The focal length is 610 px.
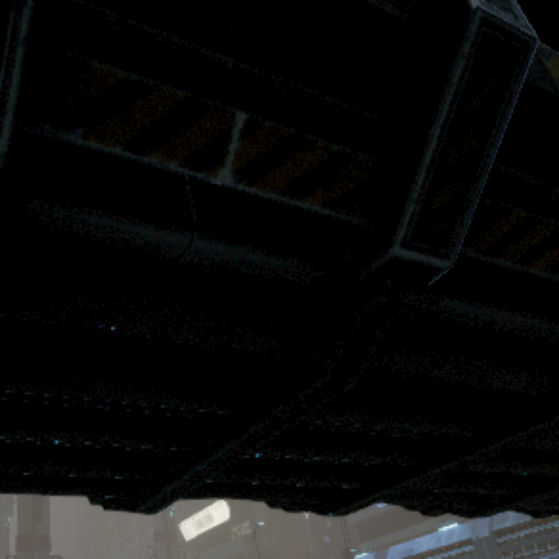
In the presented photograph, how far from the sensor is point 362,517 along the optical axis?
141ft

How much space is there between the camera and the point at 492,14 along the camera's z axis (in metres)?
1.86

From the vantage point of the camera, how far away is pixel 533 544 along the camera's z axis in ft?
79.0

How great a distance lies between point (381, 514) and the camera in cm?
4199

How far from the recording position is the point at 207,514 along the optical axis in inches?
2400

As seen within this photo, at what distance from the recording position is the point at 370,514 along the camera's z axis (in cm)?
4240

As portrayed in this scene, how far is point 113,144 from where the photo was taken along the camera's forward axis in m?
1.45

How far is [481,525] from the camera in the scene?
26329mm

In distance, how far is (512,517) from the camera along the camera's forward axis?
2518 centimetres
